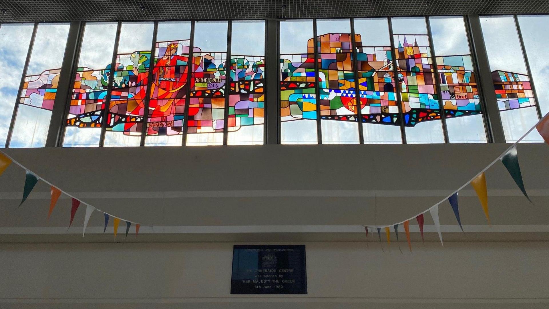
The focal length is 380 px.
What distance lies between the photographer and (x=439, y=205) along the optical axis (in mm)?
4590

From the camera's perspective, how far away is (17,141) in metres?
5.23

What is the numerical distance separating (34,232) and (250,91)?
3.29m

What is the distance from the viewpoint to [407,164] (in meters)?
4.69

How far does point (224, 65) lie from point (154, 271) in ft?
9.94

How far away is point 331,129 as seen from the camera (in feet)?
17.2

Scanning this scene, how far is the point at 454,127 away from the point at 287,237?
2702 millimetres

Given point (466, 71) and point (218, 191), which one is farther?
point (466, 71)

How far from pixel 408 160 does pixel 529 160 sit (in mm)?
1398

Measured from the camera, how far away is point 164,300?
465cm

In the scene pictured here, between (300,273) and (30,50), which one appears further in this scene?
(30,50)

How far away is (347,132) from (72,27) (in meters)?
4.49

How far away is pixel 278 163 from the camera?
4.75m

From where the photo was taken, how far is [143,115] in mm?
5379

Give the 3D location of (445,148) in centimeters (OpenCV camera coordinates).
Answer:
(214, -8, 474)

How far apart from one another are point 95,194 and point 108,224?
0.41 meters

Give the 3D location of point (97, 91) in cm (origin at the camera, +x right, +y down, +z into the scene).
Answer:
(-258, -91, 554)

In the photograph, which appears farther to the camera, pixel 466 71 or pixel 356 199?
pixel 466 71

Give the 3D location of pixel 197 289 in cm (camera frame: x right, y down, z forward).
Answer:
(-95, 167, 470)

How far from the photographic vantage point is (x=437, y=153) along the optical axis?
15.5 feet

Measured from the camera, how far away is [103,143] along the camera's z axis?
5.20 metres
